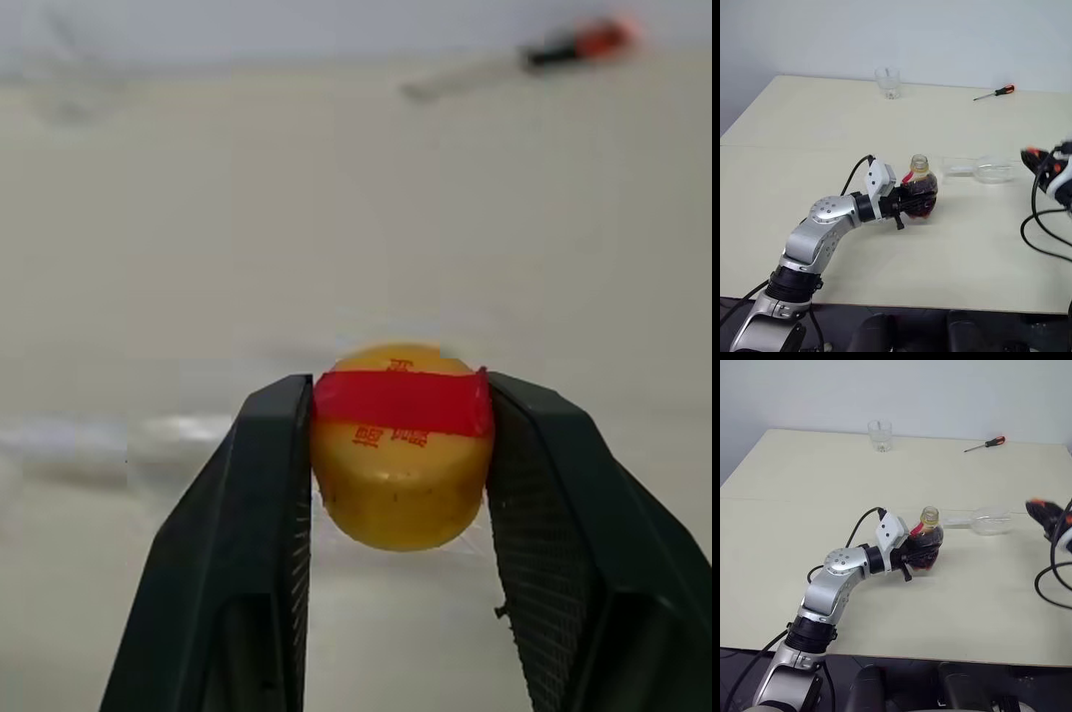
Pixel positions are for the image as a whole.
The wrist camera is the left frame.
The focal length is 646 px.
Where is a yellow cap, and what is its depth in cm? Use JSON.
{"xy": [401, 465], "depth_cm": 8.2}
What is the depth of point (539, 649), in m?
0.073
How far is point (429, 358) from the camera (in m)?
0.095
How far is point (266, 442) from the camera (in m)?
0.075
